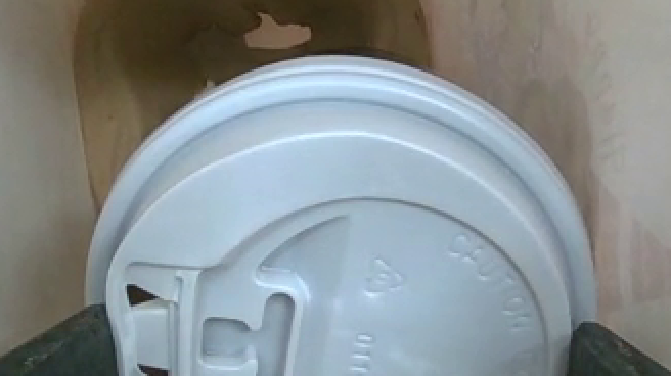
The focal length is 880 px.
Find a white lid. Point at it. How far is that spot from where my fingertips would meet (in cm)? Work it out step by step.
Where the fingertips would meet: at (342, 330), depth: about 14.9 cm
White lid: at (340, 227), depth: about 13.2 cm
Ahead = object depth - fingertip depth = 13.2 - 14.9 = -1.7 cm
Right of the fingertips: about 0.0 cm
Down from the fingertips: about -1.7 cm
Distance = sqrt(ahead^2 + right^2 + down^2) = sqrt((-1.7)^2 + 0.0^2 + (-1.7)^2) = 2.4 cm
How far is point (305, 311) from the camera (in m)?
0.137
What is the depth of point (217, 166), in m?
0.128
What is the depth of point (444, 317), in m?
0.135
